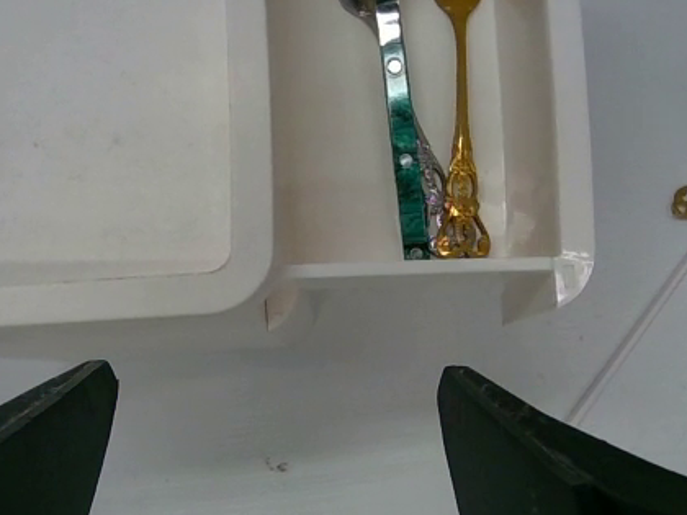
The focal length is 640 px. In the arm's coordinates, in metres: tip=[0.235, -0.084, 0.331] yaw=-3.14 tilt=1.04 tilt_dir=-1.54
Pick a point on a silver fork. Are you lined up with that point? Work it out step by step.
Silver fork: at (390, 40)
Spot straight below the gripper: (317, 397)
Error right in the picture ≈ 0.041 m
Error up in the picture ≈ 0.172 m
Picture right, in the arm's axes = (cos(yaw), sin(yaw)) = (cos(-3.14), sin(-3.14)) = (-1.000, -0.002)
Picture up, in the arm's axes = (-sin(yaw), cos(yaw)) = (0.002, -1.000)
Move = error right × picture right + error up × picture up = 0.041 × (-1.000, -0.002) + 0.172 × (0.002, -1.000) = (-0.041, -0.172) m
Goal = tip + move = (0.235, -0.084) + (-0.041, -0.172) = (0.194, -0.256) m
Length of the move = √((-0.041)² + (-0.172)²) = 0.177 m
Lined up (within 0.02 m)? 0.177 ≥ 0.02, so no
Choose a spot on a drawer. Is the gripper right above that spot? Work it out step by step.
Drawer: at (339, 213)
Spot straight below the gripper: (317, 397)
Error right in the picture ≈ 0.016 m
Error up in the picture ≈ 0.088 m
Picture right, in the arm's axes = (cos(yaw), sin(yaw)) = (cos(-3.14), sin(-3.14)) = (-1.000, -0.002)
Picture up, in the arm's axes = (-sin(yaw), cos(yaw)) = (0.002, -1.000)
Move = error right × picture right + error up × picture up = 0.016 × (-1.000, -0.002) + 0.088 × (0.002, -1.000) = (-0.016, -0.088) m
Goal = tip + move = (0.235, -0.084) + (-0.016, -0.088) = (0.219, -0.172) m
Length of the move = √((-0.016)² + (-0.088)²) = 0.089 m
Lined up (within 0.02 m)? 0.089 ≥ 0.02, so no
